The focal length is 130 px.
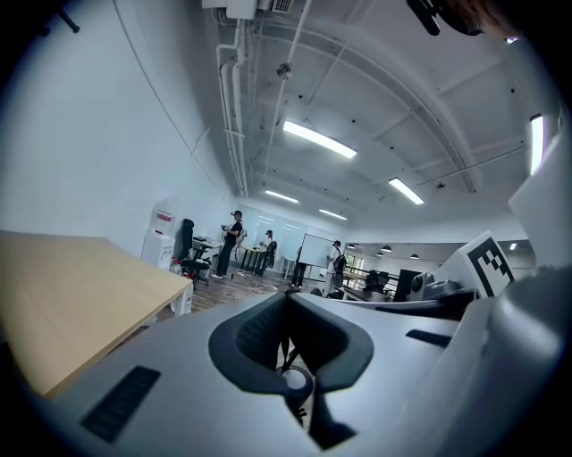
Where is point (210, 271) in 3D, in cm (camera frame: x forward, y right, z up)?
(353.9, -221.4, -128.8)

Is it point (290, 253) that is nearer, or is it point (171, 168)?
point (171, 168)

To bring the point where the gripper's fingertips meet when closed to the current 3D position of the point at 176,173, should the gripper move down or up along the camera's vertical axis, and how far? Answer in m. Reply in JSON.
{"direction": "up", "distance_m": 0.921}

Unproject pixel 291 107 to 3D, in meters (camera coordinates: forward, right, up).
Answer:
(2.262, 0.110, 2.507)

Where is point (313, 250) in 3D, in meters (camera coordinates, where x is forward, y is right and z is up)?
(4.688, 0.946, -0.803)

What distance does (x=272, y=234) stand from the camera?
5460mm

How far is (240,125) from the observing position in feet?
6.682

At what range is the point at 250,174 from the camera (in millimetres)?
5497

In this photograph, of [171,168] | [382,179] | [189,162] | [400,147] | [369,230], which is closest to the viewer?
[171,168]

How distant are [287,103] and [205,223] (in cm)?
378.4

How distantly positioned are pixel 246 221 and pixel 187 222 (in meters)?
3.279

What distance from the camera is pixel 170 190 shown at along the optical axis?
1.711m

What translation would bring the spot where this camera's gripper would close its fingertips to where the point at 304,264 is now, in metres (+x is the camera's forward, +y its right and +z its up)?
(4.798, 0.656, -1.326)

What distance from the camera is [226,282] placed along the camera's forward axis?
3.346 meters

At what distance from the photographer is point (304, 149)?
3.702m

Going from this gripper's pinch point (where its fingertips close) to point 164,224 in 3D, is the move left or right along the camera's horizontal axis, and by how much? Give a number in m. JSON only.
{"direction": "left", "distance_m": 1.758}

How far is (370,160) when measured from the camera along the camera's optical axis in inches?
125.39

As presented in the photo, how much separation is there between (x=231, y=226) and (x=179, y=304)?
3442 mm

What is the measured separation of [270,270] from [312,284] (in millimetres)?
1836

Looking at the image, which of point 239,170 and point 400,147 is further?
point 239,170

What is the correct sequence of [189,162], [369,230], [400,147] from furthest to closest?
1. [369,230]
2. [400,147]
3. [189,162]

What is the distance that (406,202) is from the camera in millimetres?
4130

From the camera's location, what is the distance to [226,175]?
4291 millimetres

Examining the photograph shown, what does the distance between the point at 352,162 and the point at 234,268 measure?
18.198 feet

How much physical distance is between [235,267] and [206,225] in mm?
2150

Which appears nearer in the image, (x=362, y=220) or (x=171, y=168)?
(x=171, y=168)

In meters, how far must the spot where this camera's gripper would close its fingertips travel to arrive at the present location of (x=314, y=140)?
2.629
